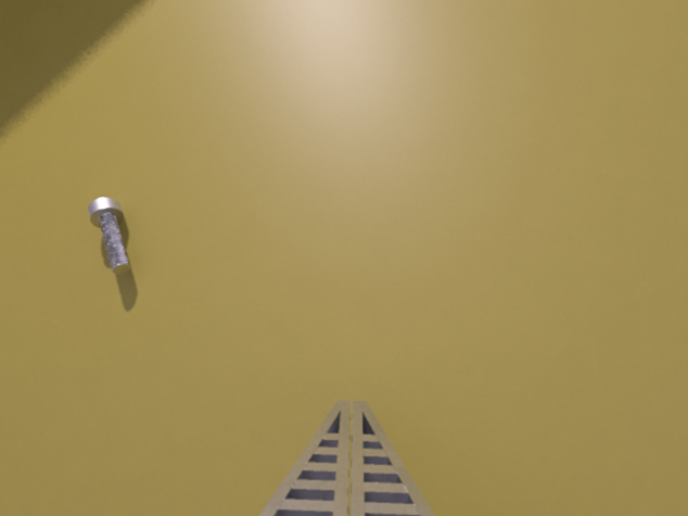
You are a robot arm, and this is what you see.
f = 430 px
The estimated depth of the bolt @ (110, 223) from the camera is 21.1 cm.
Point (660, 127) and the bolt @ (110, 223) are 24.6 cm apart.
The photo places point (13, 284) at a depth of 22.6 cm.
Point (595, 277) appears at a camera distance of 15.1 cm.
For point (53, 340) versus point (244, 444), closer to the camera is point (244, 444).
